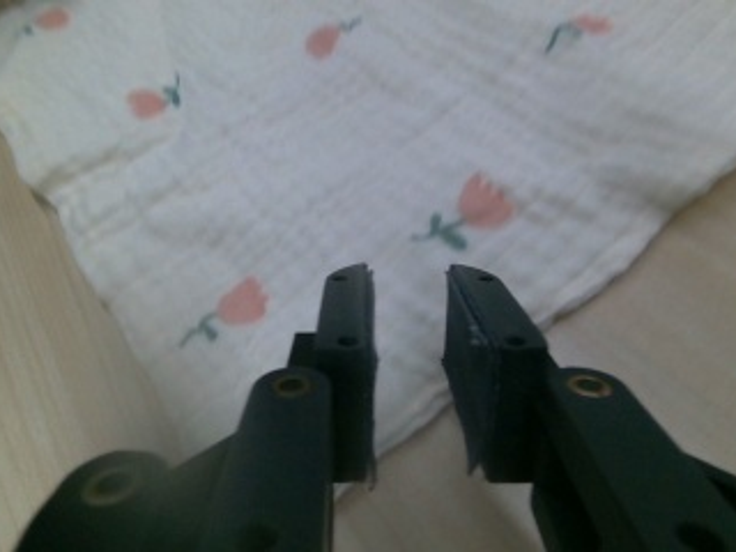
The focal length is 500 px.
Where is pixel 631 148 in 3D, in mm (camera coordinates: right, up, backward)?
(75, 36, -142)

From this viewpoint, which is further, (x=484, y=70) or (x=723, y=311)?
(x=484, y=70)

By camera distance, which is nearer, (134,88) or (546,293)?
(546,293)

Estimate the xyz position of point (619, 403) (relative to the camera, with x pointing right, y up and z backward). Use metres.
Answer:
(0.033, -0.017, -0.065)

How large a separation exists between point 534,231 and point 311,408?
0.304 ft

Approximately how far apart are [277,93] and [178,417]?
114mm

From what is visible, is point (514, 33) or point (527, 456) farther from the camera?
point (514, 33)

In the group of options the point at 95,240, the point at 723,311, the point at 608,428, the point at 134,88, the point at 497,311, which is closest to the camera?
the point at 608,428

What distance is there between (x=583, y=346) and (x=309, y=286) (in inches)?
2.84

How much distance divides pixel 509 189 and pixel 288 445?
10.7 cm

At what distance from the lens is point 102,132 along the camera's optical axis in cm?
18.4

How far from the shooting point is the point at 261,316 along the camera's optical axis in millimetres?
138

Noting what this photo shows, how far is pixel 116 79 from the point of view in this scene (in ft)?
0.645

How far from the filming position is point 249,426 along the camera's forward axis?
63 mm

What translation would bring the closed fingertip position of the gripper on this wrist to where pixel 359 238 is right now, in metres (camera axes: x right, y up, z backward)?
(-0.010, 0.019, -0.032)

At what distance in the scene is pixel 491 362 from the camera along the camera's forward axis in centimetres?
7.4

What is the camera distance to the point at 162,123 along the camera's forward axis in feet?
0.593

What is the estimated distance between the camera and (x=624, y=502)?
0.160 feet

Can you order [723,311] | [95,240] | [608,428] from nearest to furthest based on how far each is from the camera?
1. [608,428]
2. [723,311]
3. [95,240]

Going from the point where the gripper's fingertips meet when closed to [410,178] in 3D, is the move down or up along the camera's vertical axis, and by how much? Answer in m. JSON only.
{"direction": "up", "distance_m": 0.038}

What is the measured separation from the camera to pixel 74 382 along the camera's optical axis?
13.9 cm

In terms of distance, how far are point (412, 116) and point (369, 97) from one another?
18 mm

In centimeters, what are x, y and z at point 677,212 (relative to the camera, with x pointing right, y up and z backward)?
(8.2, 1.7, -13.1)

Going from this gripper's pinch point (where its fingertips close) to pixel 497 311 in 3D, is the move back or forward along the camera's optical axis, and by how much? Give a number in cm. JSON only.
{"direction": "back", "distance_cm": 2.9}

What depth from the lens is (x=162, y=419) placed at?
0.130 meters

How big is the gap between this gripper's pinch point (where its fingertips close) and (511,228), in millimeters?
45

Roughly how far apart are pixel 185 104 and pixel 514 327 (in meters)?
0.156
